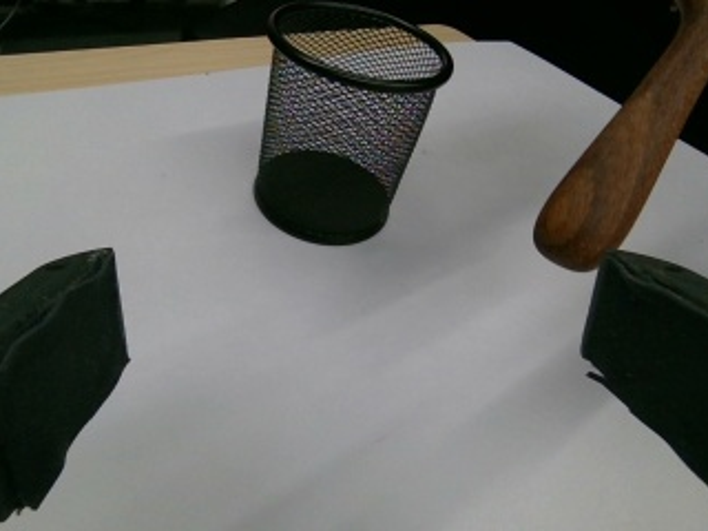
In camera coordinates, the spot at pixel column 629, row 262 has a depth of 0.081 m.
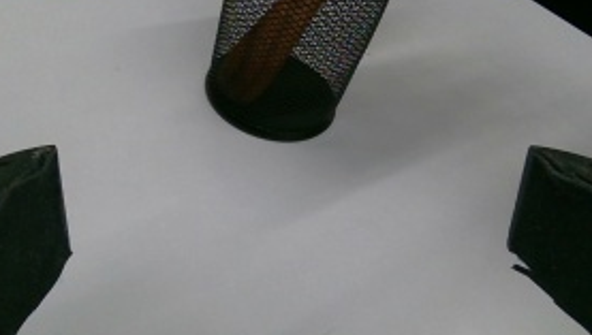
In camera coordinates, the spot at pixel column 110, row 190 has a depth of 0.207 m.
